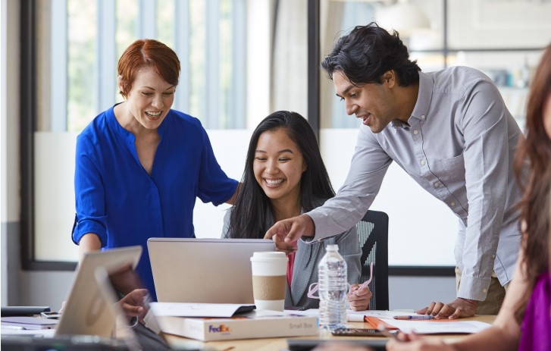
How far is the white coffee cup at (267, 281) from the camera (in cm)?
340.8
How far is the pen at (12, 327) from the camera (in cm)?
330.3
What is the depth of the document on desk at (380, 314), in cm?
354.8
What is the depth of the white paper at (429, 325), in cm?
331.8
